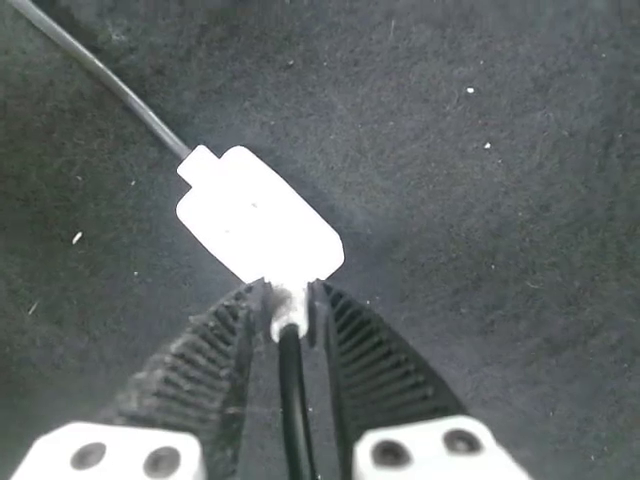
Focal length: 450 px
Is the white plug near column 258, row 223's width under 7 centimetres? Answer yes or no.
yes
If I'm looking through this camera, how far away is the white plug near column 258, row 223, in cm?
13.8 centimetres
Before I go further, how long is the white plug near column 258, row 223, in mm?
54 millimetres
